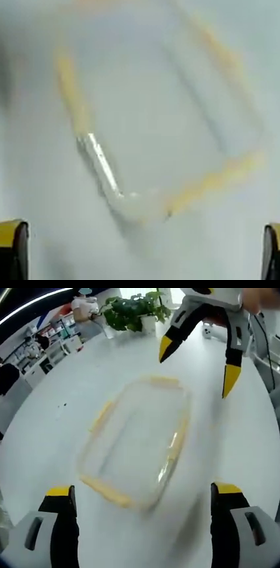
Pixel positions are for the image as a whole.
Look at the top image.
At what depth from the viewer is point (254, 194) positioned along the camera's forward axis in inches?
8.46

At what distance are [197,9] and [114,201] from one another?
242 millimetres

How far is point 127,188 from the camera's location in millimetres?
212

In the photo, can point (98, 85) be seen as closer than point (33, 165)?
No

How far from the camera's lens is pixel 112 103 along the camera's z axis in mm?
242

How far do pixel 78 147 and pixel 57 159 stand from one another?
0.78 inches

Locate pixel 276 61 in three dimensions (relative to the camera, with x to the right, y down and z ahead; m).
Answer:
(0.155, -0.084, 0.279)

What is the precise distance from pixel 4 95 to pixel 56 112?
5.6 centimetres

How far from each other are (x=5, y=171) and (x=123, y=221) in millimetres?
102

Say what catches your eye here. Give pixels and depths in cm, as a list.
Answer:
- container (160, 103): 24.6 cm

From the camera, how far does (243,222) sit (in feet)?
0.673

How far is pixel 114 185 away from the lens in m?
0.213

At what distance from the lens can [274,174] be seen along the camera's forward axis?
22.3cm

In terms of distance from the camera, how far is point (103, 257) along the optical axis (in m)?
0.189

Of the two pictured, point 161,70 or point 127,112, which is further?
point 161,70

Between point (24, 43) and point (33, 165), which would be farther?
point (24, 43)

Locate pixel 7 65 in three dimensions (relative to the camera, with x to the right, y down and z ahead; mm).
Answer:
(-135, -71, 251)

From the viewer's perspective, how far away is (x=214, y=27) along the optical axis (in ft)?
0.965
